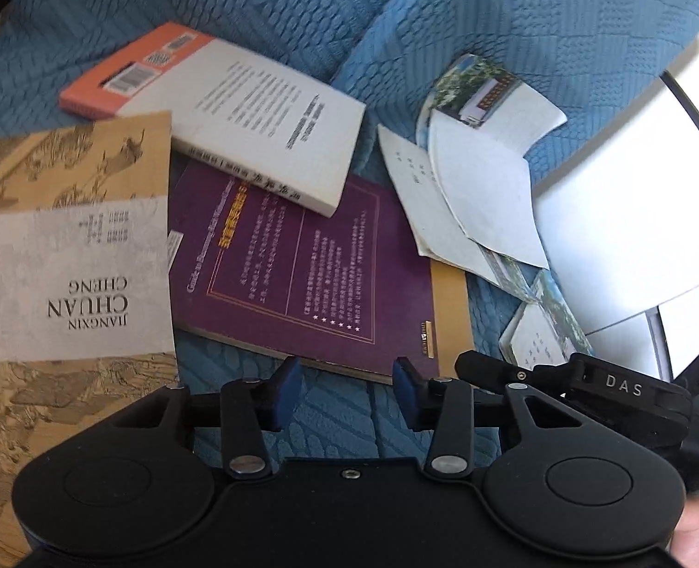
Quick one: depth of the purple book at (301, 277)? Write "none" for anything that's not in the picture.
Answer: about 19 cm
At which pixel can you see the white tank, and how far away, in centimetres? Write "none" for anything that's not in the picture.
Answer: none
Estimate how far from the lens pixel (220, 200) is.
Answer: about 18 cm
Distance of pixel (346, 304) relative to pixel (391, 6)?
Answer: about 25 cm
